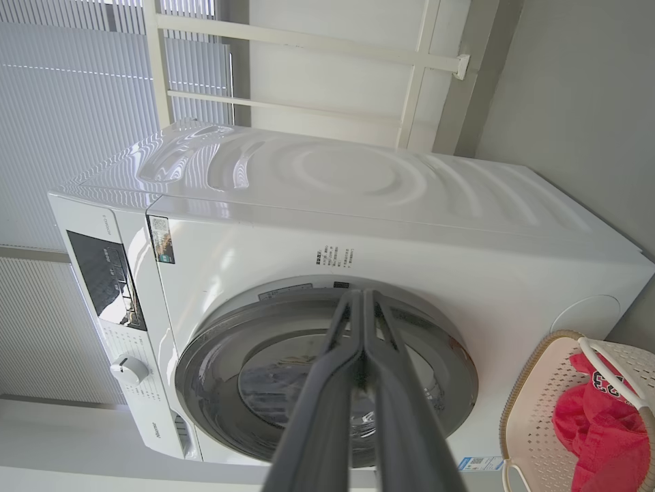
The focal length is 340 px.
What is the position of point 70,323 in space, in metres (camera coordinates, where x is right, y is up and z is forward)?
(-1.253, -0.379, 1.675)

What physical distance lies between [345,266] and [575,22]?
683 millimetres

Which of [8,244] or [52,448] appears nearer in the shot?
[8,244]

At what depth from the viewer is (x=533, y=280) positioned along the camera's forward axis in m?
0.407

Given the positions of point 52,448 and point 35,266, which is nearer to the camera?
point 35,266

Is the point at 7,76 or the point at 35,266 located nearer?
the point at 7,76

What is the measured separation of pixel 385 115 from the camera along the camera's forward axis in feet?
3.777

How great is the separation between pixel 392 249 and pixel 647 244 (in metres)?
0.376

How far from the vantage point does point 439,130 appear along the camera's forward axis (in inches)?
45.40

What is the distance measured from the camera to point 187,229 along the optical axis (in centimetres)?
40.1

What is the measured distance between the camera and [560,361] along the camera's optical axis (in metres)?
0.457

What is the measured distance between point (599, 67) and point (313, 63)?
0.802 m

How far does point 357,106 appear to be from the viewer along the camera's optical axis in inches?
44.97

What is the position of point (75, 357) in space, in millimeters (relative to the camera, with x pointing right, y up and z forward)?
(-1318, -584, 1790)

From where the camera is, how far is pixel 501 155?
0.882 meters

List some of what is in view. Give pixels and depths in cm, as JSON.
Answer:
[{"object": "washing machine", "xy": [393, 225], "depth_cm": 41.6}, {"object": "white railing", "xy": [325, 48], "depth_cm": 102.0}, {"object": "red clothes", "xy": [598, 436], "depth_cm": 36.7}]

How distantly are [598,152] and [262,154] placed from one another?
1.893 ft

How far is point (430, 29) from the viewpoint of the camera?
3.233 feet
